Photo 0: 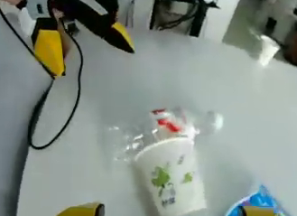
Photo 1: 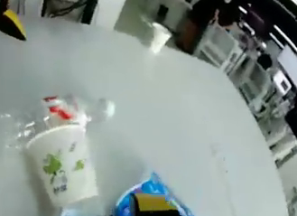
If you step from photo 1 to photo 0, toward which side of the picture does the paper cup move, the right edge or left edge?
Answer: right edge
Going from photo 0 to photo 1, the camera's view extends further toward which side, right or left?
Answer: right
